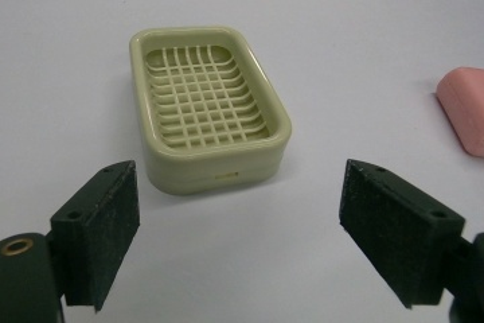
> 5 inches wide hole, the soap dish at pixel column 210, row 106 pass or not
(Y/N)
Y
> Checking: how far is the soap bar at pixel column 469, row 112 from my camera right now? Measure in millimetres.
212 millimetres
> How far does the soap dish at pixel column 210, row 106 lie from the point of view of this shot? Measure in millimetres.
199 millimetres
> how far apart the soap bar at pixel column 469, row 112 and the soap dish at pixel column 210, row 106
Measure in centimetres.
19.0 centimetres
